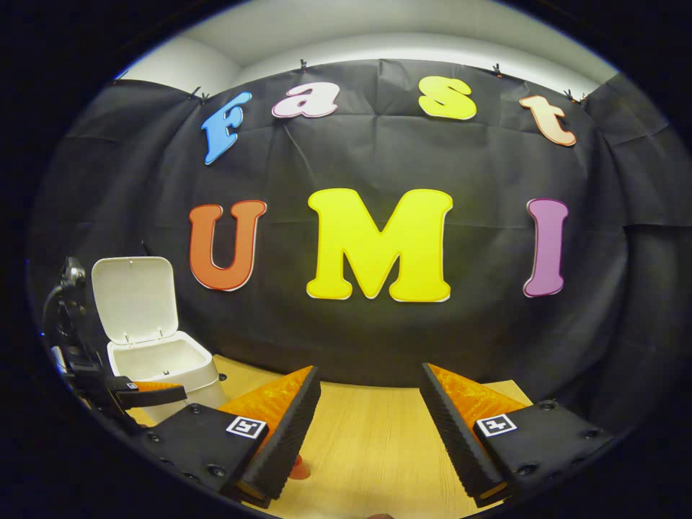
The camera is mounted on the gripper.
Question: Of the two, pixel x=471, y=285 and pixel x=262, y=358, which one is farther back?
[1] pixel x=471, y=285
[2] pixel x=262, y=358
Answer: [2] pixel x=262, y=358

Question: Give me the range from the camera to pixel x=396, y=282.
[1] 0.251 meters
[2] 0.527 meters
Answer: [2] 0.527 meters

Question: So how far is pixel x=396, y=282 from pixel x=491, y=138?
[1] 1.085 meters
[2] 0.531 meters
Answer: [2] 0.531 meters

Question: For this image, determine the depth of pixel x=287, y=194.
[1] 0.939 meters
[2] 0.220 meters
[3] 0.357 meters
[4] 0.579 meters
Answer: [4] 0.579 meters

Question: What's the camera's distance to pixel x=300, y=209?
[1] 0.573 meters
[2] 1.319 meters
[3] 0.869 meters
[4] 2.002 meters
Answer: [1] 0.573 meters

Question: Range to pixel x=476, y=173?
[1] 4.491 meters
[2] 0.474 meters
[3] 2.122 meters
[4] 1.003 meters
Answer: [2] 0.474 meters

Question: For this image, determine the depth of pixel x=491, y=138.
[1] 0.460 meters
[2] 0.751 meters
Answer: [1] 0.460 meters

